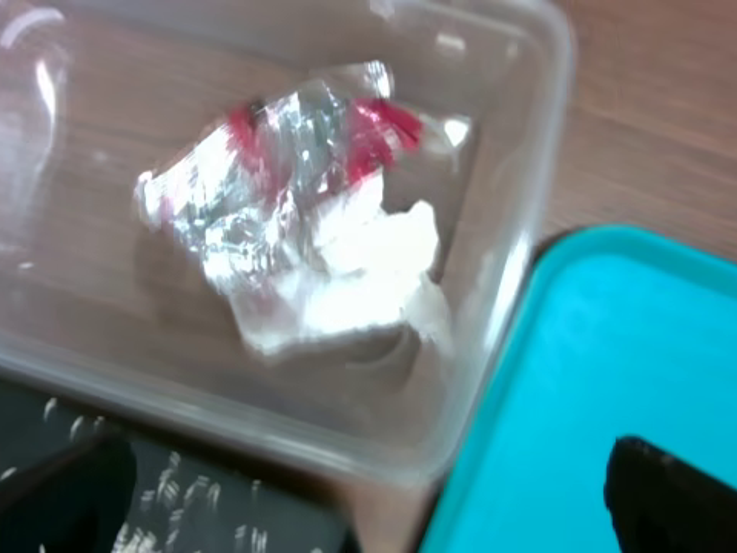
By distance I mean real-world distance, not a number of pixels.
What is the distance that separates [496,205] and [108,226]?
21.4 centimetres

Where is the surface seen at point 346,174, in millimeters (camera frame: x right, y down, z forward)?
(-10, -46, 228)

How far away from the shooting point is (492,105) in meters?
0.258

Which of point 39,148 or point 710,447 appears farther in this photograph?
point 39,148

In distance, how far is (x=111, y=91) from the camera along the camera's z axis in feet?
0.926

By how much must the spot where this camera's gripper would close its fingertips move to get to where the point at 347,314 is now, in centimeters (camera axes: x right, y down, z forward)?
(-0.9, -1.6, 13.9)

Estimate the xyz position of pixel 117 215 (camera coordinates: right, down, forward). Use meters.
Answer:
(-0.141, -0.034, 0.281)

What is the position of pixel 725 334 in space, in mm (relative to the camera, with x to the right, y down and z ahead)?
(192, 31, 264)

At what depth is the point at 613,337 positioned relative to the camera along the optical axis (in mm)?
267

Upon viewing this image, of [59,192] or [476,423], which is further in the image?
[59,192]

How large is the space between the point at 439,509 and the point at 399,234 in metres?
0.145

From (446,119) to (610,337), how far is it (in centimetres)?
14.8

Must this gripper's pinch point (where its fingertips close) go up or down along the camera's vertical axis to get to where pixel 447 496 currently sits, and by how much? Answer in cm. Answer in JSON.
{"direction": "down", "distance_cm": 8.2}

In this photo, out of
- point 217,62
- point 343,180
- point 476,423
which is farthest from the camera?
point 217,62

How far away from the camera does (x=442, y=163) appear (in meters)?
0.275

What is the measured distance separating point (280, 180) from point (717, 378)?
0.251 meters

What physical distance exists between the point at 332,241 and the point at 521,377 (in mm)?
126

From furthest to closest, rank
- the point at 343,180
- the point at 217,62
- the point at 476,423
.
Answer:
1. the point at 217,62
2. the point at 476,423
3. the point at 343,180

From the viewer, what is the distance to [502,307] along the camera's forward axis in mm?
175

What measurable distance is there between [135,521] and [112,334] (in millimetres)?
104

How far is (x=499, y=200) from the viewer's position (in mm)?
201

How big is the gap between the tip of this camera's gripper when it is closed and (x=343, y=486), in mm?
194

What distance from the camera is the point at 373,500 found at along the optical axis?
0.270m

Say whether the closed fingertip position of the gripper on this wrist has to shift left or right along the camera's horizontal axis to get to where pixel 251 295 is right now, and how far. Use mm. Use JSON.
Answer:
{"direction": "left", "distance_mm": 55}

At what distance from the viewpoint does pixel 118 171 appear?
281 mm

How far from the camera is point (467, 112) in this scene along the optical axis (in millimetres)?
273

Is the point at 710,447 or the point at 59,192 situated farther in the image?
the point at 59,192
